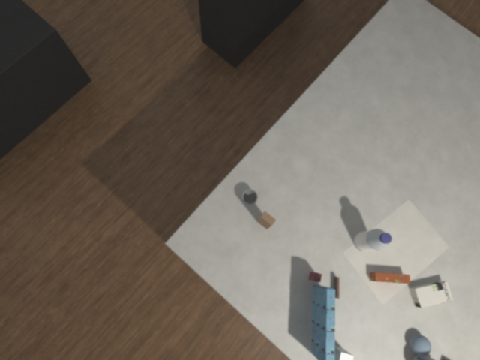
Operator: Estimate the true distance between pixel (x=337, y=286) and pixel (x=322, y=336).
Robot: 16.8 centimetres
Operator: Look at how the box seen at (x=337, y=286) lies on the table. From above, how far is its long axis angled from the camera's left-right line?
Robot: 86 degrees
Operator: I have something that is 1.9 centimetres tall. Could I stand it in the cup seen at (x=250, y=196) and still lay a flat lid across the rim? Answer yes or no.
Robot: Yes
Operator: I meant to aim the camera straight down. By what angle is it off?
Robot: 15 degrees
